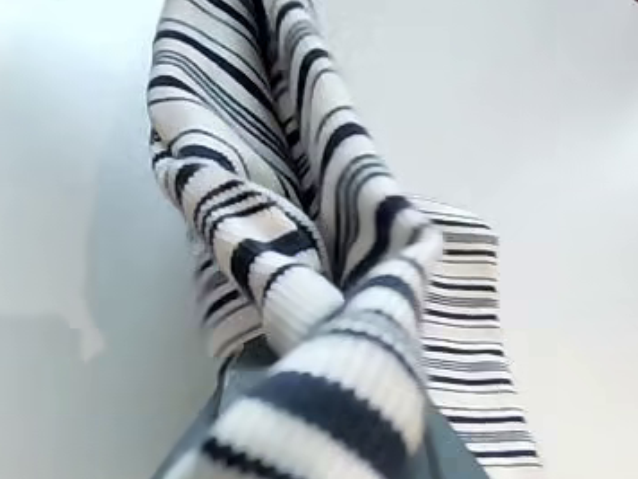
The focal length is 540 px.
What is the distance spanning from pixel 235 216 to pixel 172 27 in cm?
6.7

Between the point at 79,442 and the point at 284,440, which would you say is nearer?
the point at 284,440

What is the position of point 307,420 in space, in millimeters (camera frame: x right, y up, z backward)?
(-1, -20, -58)

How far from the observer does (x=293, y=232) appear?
0.292 feet

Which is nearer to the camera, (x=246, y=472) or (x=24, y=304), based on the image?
(x=246, y=472)

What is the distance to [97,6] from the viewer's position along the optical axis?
11.66 inches

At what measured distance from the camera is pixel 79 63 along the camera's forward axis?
270 mm

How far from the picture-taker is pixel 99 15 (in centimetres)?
29.4

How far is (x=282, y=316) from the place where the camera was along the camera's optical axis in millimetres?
72

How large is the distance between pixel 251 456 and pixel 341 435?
0.010 metres

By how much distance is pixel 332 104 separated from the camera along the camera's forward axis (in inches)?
4.44

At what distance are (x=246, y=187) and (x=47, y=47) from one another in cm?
22.1

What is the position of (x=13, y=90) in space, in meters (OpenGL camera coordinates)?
(-0.131, 0.063, -0.245)

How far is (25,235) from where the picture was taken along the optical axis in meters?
0.209

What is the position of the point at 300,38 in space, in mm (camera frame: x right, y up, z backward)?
(-4, 42, -123)

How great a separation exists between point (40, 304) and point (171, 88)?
0.381 feet

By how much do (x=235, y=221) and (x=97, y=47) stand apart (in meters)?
0.234

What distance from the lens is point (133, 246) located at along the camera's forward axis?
22.7 centimetres

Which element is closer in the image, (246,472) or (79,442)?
(246,472)

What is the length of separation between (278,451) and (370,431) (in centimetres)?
1.1

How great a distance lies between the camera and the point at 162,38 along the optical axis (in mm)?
131
